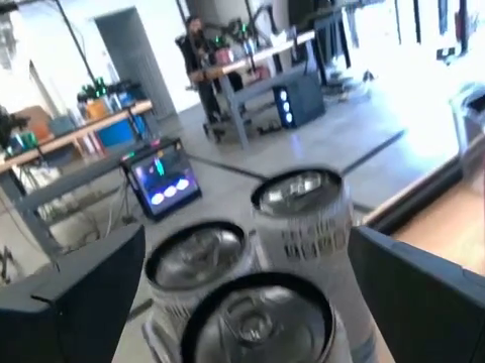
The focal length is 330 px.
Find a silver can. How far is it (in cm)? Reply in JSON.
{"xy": [267, 321], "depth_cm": 11.2}
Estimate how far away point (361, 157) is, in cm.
237.3
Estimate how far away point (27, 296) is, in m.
0.06
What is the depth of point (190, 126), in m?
4.80
